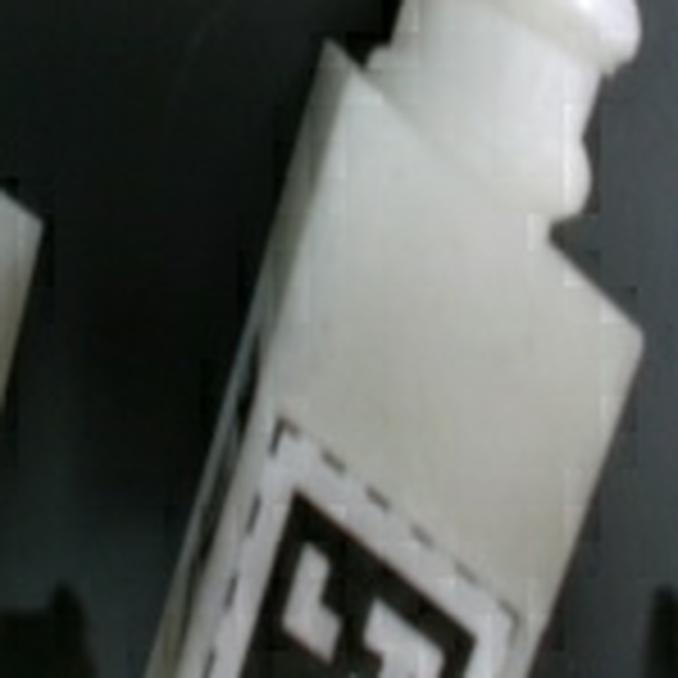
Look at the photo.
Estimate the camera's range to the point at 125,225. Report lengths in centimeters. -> 9.0 centimeters
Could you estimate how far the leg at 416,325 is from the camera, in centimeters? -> 6.5 centimeters
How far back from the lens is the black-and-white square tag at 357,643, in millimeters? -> 69 millimeters
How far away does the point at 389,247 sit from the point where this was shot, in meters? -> 0.063 meters
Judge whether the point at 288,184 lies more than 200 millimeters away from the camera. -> nope
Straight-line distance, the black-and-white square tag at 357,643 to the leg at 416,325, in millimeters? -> 18 millimeters
